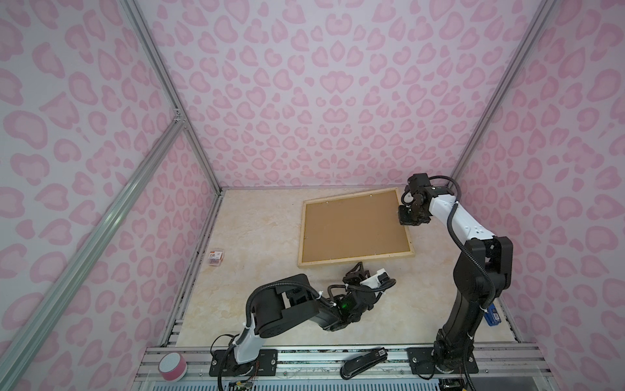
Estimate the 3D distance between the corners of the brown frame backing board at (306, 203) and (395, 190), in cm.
40.8
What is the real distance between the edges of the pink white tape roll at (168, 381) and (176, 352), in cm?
7.1
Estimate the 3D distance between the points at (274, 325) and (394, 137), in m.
0.893
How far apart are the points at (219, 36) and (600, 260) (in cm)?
123.8
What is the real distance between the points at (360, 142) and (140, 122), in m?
0.805
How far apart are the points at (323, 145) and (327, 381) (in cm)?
87.0
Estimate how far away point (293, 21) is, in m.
0.751
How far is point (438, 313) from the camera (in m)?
0.848
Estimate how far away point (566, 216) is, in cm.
69.4
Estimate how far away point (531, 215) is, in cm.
80.7
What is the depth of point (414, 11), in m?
0.735
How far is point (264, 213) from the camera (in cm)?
113.2
